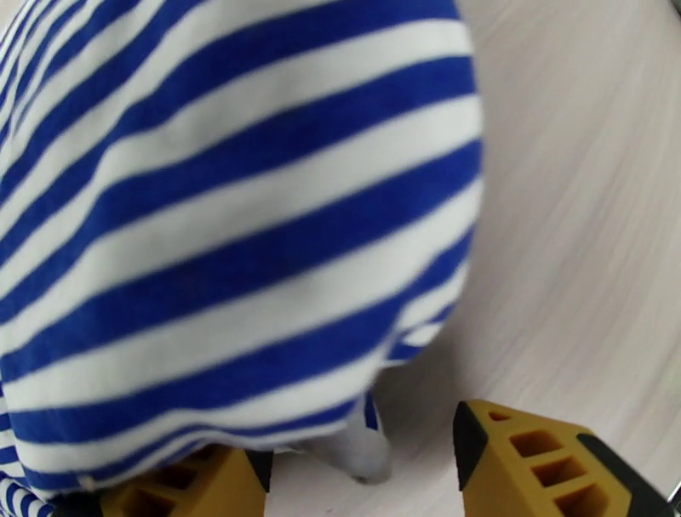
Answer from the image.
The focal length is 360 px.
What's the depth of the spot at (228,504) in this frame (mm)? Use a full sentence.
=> In camera coordinates, the spot at (228,504) has a depth of 57 millimetres.
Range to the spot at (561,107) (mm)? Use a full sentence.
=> As far as I can tell, the spot at (561,107) is 104 millimetres from the camera.
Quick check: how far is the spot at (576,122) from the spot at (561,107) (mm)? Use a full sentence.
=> A string stretched from the spot at (576,122) to the spot at (561,107) would measure 8 millimetres.
